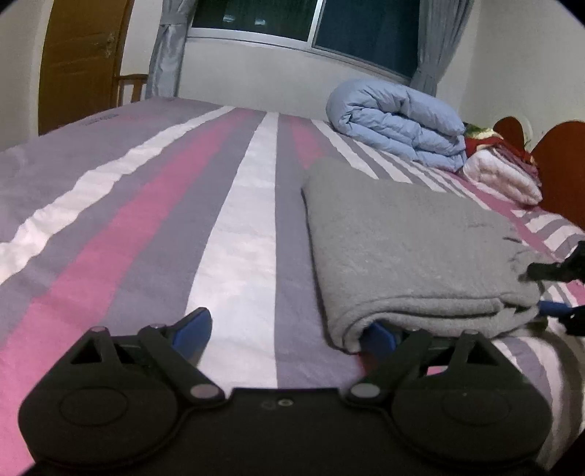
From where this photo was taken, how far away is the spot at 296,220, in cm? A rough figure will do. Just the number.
27

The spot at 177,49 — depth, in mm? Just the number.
1200

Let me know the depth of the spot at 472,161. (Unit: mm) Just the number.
847

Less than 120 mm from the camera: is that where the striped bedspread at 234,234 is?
No.

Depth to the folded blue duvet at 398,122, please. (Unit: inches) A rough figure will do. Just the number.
33

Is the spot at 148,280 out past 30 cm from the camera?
No.

